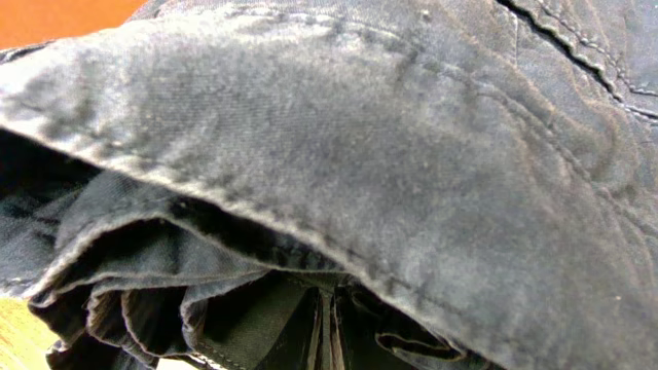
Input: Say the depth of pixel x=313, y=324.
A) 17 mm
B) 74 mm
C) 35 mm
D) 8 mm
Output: B)
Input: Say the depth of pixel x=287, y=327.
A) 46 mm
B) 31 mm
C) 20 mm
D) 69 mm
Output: D)
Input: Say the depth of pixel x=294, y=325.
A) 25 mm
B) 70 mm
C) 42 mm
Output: B)
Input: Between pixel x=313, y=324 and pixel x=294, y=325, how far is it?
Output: 5 mm
